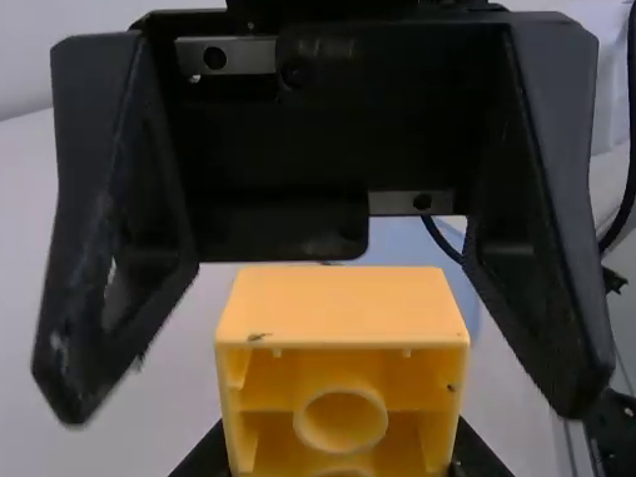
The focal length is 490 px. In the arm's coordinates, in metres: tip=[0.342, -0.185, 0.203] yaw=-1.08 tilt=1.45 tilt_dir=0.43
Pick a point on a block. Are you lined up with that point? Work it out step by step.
Block: pixel (342, 323)
Spot straight below the gripper: (338, 430)
Error right in the picture ≈ -0.016 m
Error up in the picture ≈ -0.013 m, after correcting for the viewing angle (in raw pixels, the point is above the landing spot)
Picture right, in the arm's axes = (cos(yaw), sin(yaw)) = (cos(-1.08), sin(-1.08)) = (0.471, -0.882)
Picture up, in the arm's axes = (-sin(yaw), cos(yaw)) = (0.882, 0.471)
Move = error right · picture right + error up · picture up = -0.016 · (0.471, -0.882) + (-0.013) · (0.882, 0.471) = (-0.019, 0.008) m
Target = tip + move = (0.342, -0.185) + (-0.019, 0.008) = (0.323, -0.177) m
Length of the move = √((-0.019)² + 0.008²) = 0.021 m
Lined up (within 0.02 m)? 0.021 ≥ 0.02, so no
